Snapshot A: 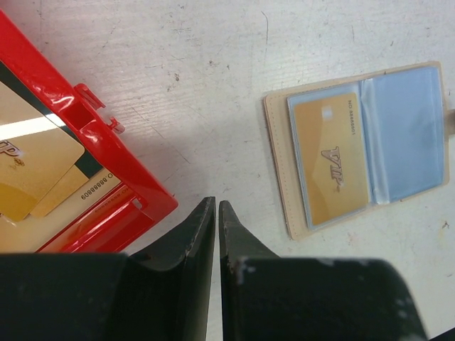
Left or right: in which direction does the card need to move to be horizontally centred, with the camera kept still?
Left
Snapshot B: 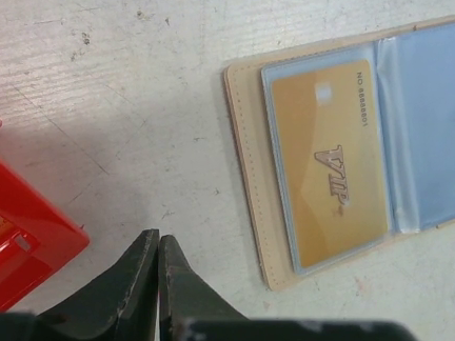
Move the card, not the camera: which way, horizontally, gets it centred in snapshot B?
Left
